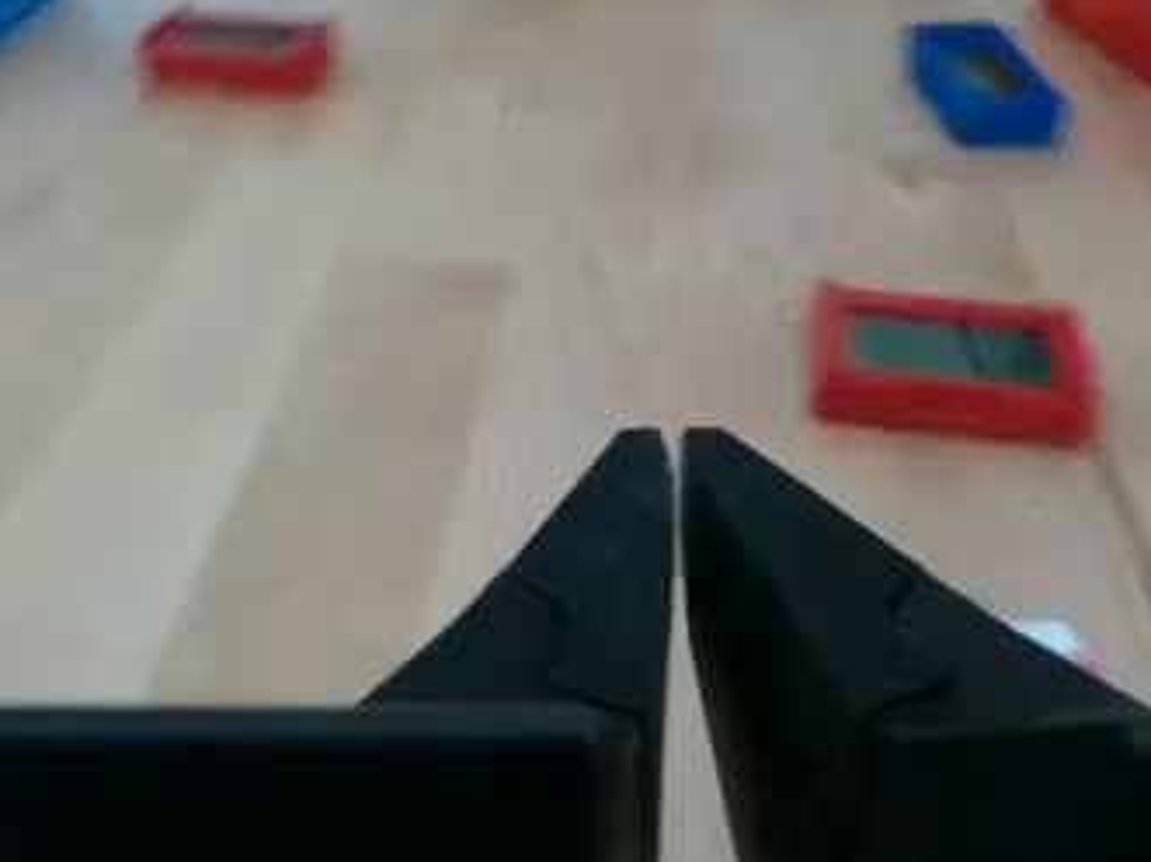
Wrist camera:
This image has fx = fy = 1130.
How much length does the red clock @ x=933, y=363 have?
6.2 cm
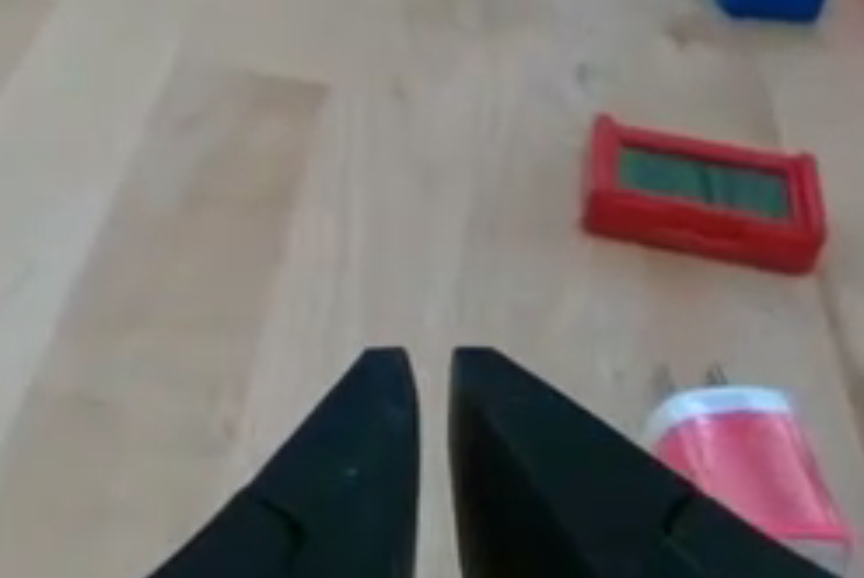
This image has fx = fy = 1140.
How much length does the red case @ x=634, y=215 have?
6.2 cm
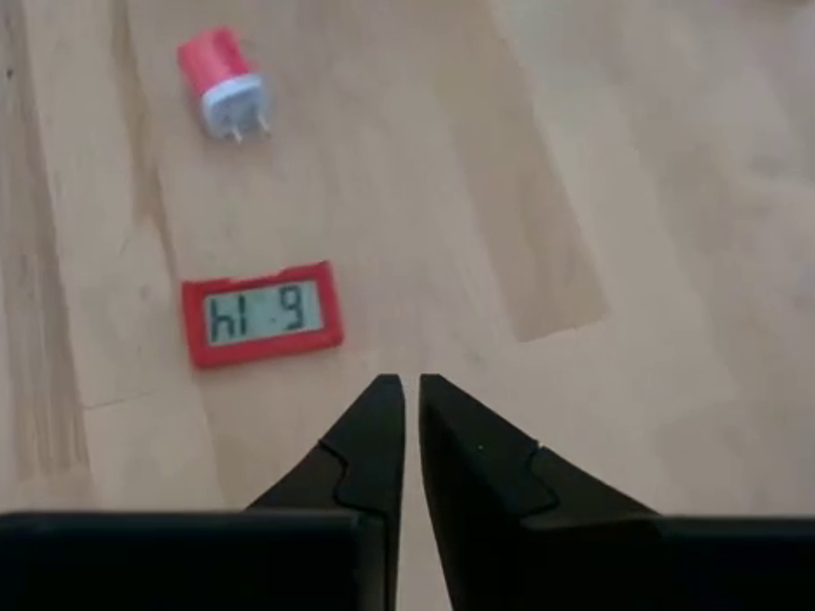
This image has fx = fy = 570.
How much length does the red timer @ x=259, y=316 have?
6.1 cm
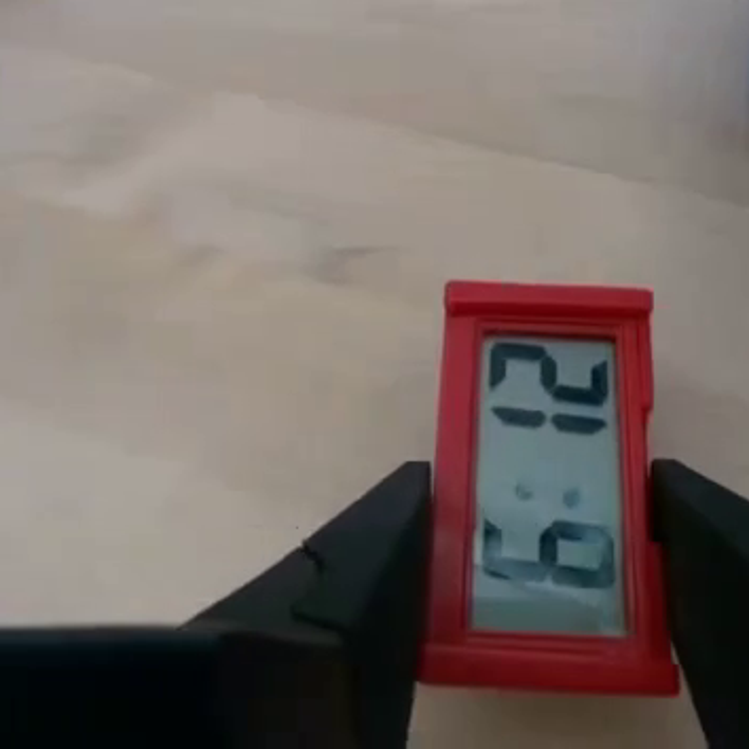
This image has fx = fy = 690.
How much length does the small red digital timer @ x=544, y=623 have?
5.9 cm
